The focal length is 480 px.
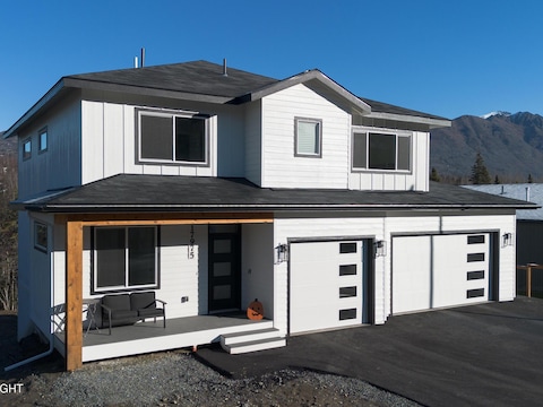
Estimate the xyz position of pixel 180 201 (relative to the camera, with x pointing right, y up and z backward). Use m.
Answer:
(-1.75, 0.03, -9.28)

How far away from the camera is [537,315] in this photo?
42.4 feet

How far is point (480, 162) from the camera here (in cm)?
6999

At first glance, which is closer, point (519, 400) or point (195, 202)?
point (519, 400)

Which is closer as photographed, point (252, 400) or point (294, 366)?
point (252, 400)

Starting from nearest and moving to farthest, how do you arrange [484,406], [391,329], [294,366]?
[484,406] → [294,366] → [391,329]

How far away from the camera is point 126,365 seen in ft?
29.2

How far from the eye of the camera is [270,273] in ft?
34.8

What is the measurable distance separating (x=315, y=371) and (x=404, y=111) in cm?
867

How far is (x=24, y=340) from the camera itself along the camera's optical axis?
11932 millimetres

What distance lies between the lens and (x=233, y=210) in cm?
981

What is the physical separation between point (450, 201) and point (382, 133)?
8.76 feet

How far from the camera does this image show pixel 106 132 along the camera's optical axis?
10.7m

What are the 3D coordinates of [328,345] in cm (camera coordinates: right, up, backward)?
(121, -300, -1013)

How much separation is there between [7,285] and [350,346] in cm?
3571

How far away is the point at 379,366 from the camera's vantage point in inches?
346

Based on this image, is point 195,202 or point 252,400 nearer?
point 252,400

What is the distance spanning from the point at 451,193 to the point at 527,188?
40.6 ft

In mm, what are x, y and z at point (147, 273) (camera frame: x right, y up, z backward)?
(-2750, -1546, -10727)

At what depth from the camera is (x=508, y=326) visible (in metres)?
11.8

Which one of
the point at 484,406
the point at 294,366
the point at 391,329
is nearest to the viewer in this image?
the point at 484,406

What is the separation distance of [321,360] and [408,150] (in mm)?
7375

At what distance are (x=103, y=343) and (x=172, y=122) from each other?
515 centimetres
